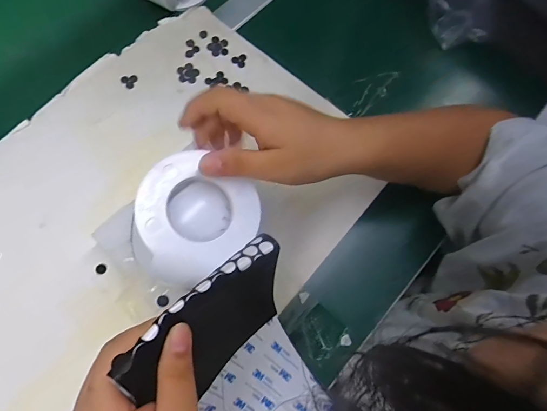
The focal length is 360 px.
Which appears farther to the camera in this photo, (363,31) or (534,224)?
(363,31)

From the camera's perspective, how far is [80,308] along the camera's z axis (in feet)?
1.13

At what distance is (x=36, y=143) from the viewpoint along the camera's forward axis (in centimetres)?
38.9

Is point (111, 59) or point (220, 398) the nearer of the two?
point (220, 398)

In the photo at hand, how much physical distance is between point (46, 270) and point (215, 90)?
0.26 meters

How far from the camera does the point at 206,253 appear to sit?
252mm

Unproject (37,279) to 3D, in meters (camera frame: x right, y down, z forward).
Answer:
(-0.232, 0.073, 0.352)

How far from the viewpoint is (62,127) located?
0.40 m

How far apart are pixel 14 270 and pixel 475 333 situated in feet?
1.35

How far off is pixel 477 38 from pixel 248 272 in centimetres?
42.2

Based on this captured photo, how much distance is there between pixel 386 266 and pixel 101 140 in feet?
1.14

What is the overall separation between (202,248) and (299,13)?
510mm

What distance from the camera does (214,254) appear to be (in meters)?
0.25

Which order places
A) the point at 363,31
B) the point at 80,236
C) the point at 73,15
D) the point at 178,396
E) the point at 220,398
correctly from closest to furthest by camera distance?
the point at 178,396
the point at 220,398
the point at 80,236
the point at 363,31
the point at 73,15

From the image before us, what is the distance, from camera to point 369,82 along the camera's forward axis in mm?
435

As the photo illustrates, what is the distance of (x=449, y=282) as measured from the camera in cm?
32.5

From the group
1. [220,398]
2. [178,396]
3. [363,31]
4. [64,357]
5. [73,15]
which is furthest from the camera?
[73,15]

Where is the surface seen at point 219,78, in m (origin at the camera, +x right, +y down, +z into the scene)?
(-0.064, -0.153, 0.430)

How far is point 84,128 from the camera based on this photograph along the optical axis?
404mm

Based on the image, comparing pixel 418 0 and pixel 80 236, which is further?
pixel 418 0

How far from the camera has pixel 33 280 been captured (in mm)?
351

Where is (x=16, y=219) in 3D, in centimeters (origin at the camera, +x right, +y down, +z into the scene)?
(-26.2, 1.5, 36.6)

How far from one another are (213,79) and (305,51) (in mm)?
271
